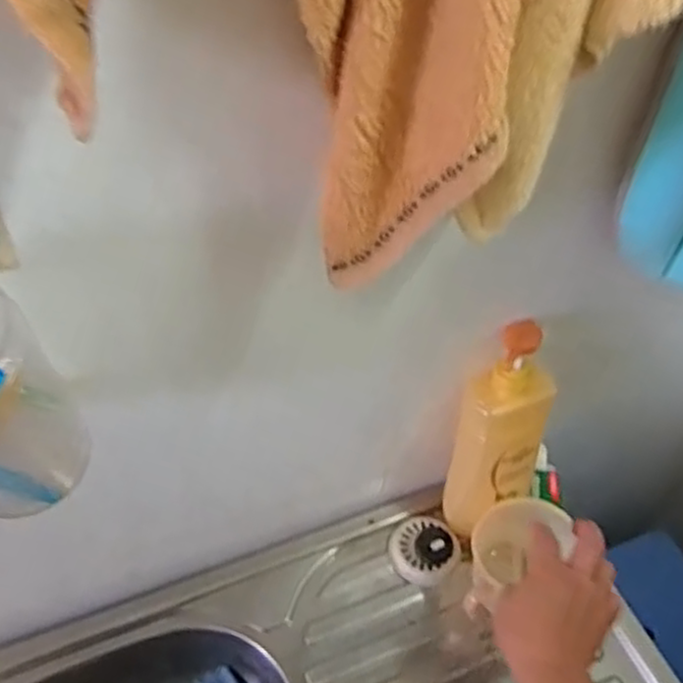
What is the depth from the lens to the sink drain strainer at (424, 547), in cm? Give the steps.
Edges: (388, 552), (461, 552)
Actual size across the line of sight ≈ 7.6 cm
Size in the image = 461 − 388 = 73 px
Focal length ≈ 730 px
Distance = focal length × actual size ÷ size in the image = 730 × 7.6 ÷ 73 = 76.0 cm
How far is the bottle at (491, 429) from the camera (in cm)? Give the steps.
Edges: (525, 319), (469, 539)
Actual size across the line of sight ≈ 21.3 cm
Size in the image = √((525 − 469)² + (539 − 319)²) = 227 px
Distance = focal length × actual size ÷ size in the image = 730 × 21.3 ÷ 227 = 68.5 cm
